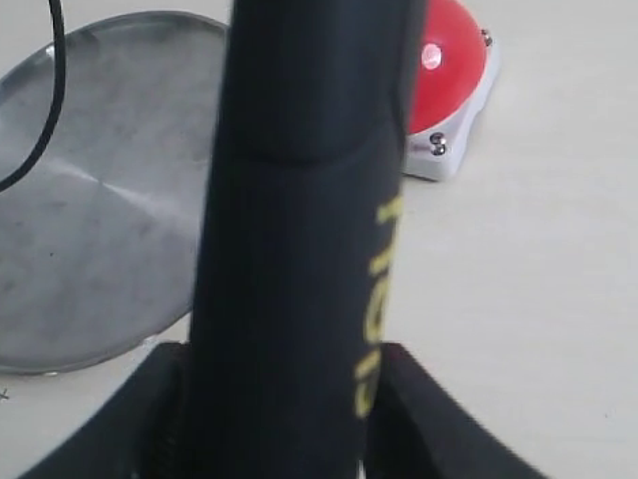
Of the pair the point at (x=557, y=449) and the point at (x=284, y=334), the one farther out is the point at (x=557, y=449).
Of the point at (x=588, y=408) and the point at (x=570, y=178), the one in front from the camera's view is the point at (x=588, y=408).
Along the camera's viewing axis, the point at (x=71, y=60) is 19.0 in out.
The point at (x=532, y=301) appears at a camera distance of 12.4 in.
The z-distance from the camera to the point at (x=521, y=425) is 11.6 in.
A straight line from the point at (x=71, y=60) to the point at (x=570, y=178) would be 14.0 in long.
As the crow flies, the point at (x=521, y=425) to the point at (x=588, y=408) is 1.1 in.
